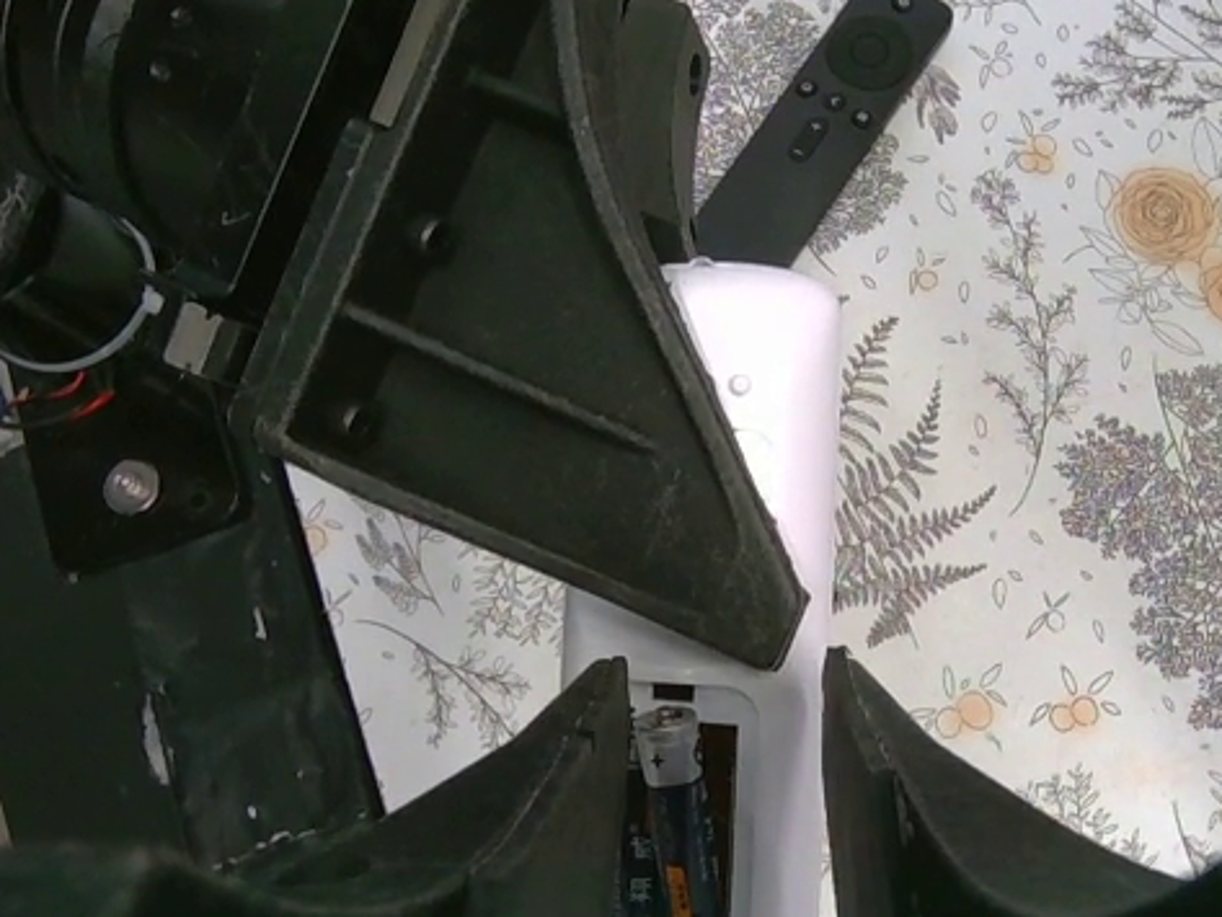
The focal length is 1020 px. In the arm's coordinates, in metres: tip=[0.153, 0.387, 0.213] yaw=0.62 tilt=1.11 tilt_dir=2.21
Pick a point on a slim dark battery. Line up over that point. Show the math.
Slim dark battery: at (667, 732)
Spot straight below the gripper: (725, 681)
Gap right in the image ~ -0.008 m
Gap up in the image ~ -0.006 m
Image right, in the arm's axes = (cos(yaw), sin(yaw)) = (cos(0.62), sin(0.62)) = (0.814, 0.581)
Image up, in the arm's axes = (-sin(yaw), cos(yaw)) = (-0.581, 0.814)
Move = gap right * image right + gap up * image up = -0.008 * (0.814, 0.581) + (-0.006) * (-0.581, 0.814) = (-0.003, -0.010) m
Target = tip + move = (0.153, 0.387) + (-0.003, -0.010) = (0.150, 0.377) m
Length of the move = sqrt((-0.003)**2 + (-0.010)**2) = 0.010 m
Already lined up (within 0.02 m)? 0.010 < 0.02, so yes
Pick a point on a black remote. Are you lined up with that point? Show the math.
Black remote: at (781, 184)
Spot straight below the gripper: (725, 681)
Gap right in the image ~ 0.012 m
Gap up in the image ~ 0.201 m
Image right, in the arm's axes = (cos(yaw), sin(yaw)) = (cos(0.62), sin(0.62)) = (0.814, 0.581)
Image up, in the arm's axes = (-sin(yaw), cos(yaw)) = (-0.581, 0.814)
Move = gap right * image right + gap up * image up = 0.012 * (0.814, 0.581) + 0.201 * (-0.581, 0.814) = (-0.107, 0.171) m
Target = tip + move = (0.153, 0.387) + (-0.107, 0.171) = (0.046, 0.558) m
Length of the move = sqrt((-0.107)**2 + 0.171**2) = 0.202 m
Lined up (within 0.02 m)? 0.202 >= 0.02, so no
